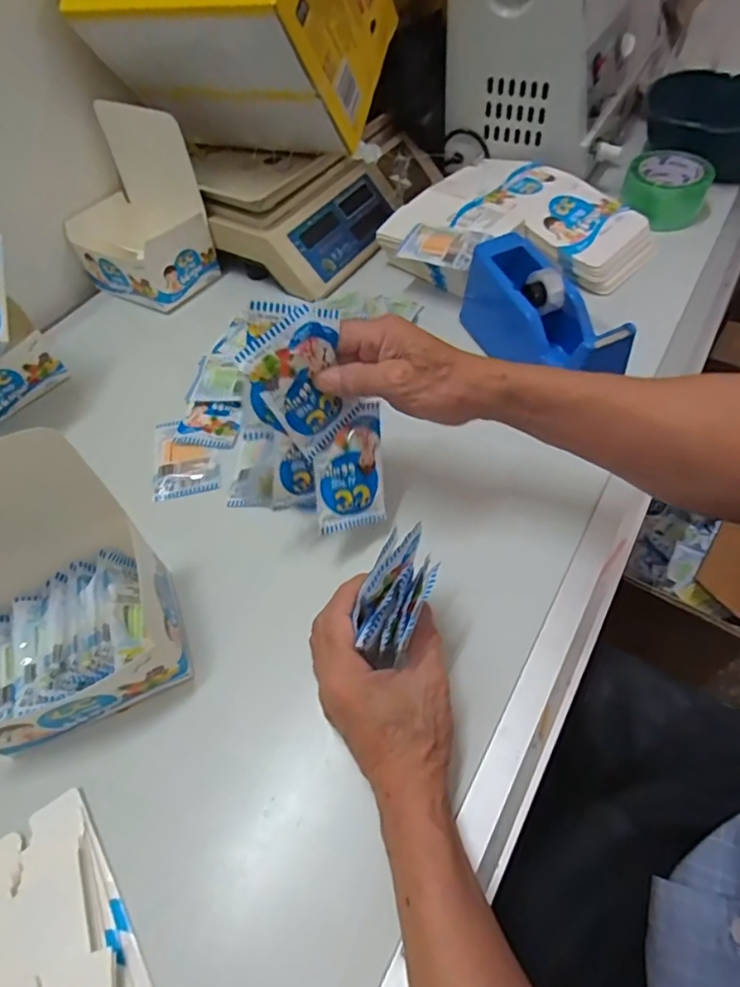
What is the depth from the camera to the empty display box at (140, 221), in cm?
68.2
